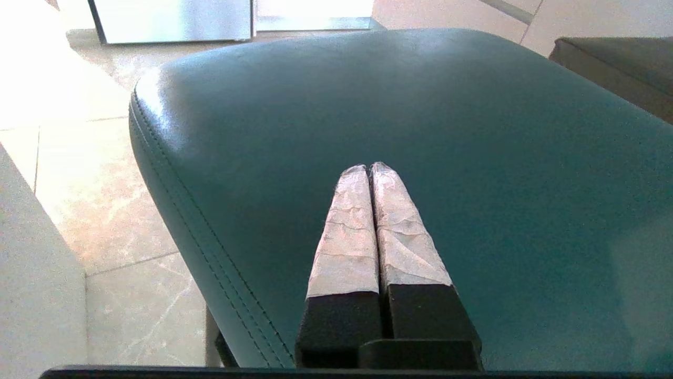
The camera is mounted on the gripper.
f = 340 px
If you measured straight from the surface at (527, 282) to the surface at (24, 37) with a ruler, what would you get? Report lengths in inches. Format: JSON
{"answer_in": 75.0}
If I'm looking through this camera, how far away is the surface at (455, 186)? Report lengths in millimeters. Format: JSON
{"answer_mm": 182}
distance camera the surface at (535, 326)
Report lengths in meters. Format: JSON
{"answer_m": 0.132}
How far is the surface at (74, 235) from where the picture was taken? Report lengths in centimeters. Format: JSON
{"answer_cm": 80.5}
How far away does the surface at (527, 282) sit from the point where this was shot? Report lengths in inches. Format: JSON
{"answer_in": 5.7}
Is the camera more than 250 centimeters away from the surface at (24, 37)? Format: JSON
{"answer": false}
